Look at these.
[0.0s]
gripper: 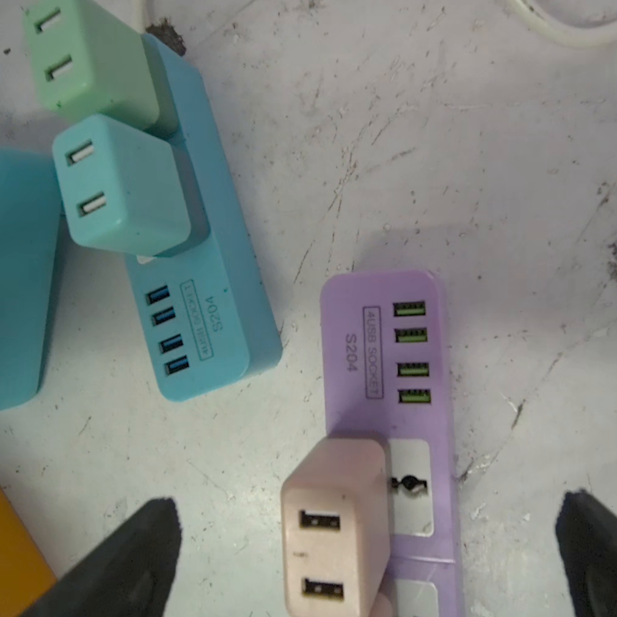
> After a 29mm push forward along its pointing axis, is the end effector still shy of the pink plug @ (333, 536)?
no
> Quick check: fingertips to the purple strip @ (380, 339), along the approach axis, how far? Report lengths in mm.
74
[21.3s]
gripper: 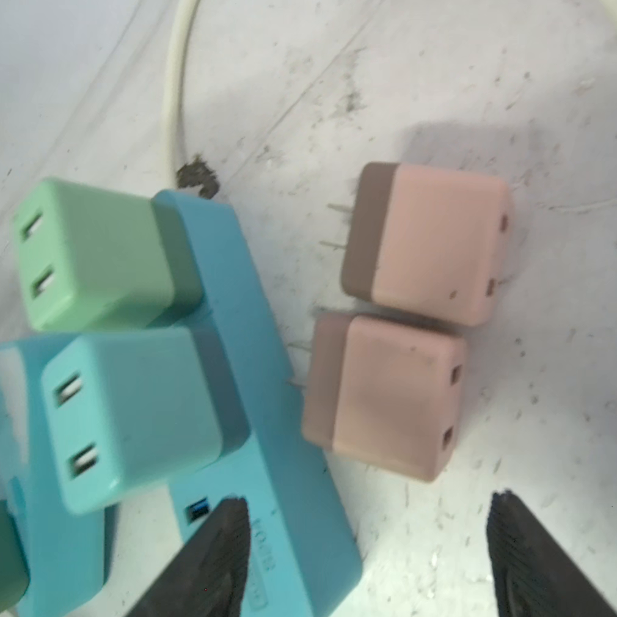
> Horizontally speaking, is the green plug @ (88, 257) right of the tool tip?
no
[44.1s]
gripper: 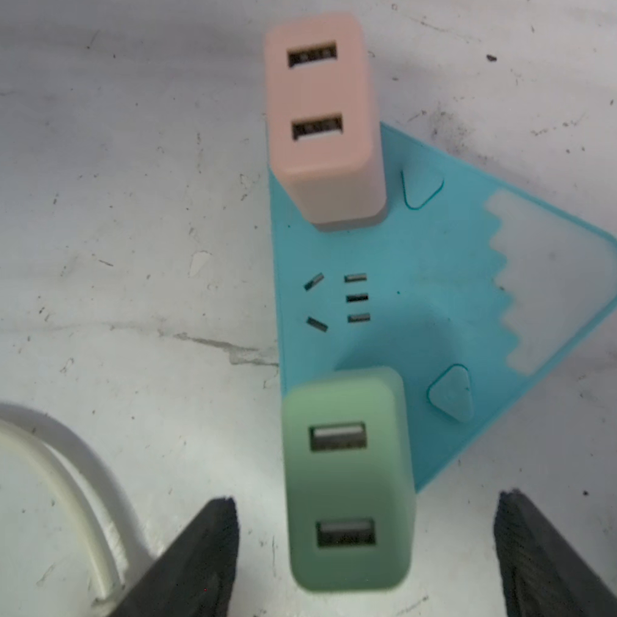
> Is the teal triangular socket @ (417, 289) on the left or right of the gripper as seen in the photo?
right
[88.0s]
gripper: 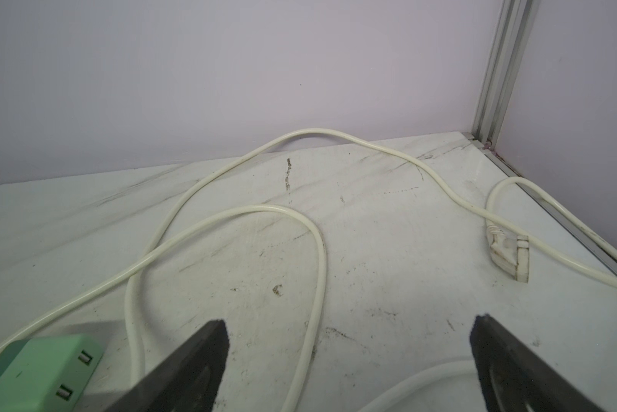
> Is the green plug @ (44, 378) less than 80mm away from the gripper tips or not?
no
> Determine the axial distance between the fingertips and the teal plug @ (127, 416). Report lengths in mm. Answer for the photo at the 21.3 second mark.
19
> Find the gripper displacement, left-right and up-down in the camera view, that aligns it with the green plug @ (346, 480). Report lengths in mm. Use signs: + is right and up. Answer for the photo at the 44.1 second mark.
-3, 14
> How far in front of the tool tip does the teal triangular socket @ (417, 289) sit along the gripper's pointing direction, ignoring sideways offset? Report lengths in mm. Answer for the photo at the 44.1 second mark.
58
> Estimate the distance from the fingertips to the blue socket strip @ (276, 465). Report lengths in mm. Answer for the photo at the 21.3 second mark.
53
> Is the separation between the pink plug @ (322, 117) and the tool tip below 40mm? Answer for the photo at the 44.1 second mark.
no
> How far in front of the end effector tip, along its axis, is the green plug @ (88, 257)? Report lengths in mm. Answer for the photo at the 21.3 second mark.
49
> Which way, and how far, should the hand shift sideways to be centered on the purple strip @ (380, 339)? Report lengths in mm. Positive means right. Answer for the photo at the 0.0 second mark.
9
